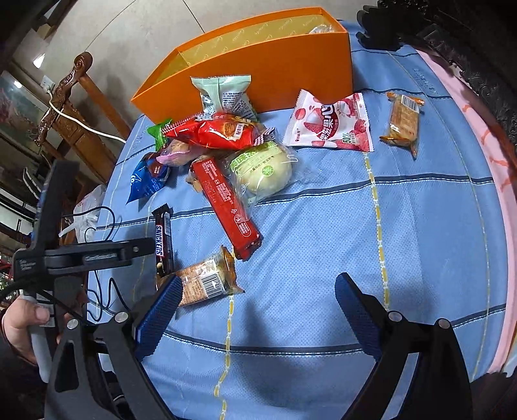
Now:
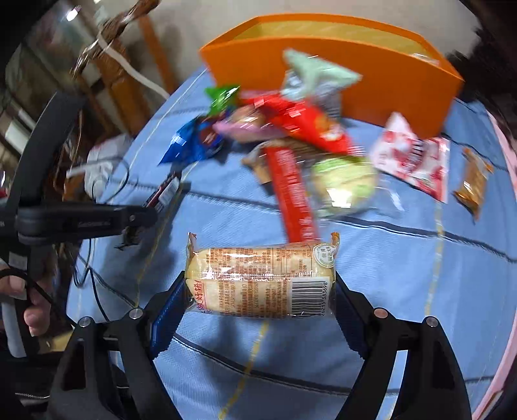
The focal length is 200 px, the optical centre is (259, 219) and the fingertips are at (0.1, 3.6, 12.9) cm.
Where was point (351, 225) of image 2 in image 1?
[278, 202]
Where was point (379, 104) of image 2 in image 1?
[287, 89]
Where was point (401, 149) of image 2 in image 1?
[311, 120]
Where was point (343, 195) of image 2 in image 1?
[256, 179]
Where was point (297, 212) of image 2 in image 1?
[226, 205]
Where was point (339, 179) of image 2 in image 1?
[250, 168]
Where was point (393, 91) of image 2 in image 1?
[295, 72]
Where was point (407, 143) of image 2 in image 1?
[316, 113]
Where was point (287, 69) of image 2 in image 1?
[200, 93]
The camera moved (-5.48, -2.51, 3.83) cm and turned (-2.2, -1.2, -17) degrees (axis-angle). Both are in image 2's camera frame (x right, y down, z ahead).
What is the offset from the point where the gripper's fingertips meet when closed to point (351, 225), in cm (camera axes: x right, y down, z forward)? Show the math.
Match in image 1: (278, 202)
Lens distortion: too large to triangulate
Depth by eye ≈ 17.6 cm
Right of the camera ≈ 8.8 cm
Down from the camera ≈ 0.5 cm
From the fingertips = (right, down, depth) - fingertips = (8.8, 0.5, 17.6) - (0.1, 3.6, 12.9) = (8.7, -3.1, 4.7) cm
Would closing now pinch that exact spot? no
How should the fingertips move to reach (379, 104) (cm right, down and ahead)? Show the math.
Match in image 1: (287, 89)
Lens distortion: too large to triangulate
Depth by eye ≈ 17.8 cm
Right of the camera ≈ 14.5 cm
Down from the camera ≈ -13.9 cm
From the fingertips = (right, down, depth) - fingertips = (14.5, -13.9, 17.8) - (0.1, 3.6, 12.9) = (14.4, -17.5, 4.9) cm
Would closing now pinch that exact spot? no
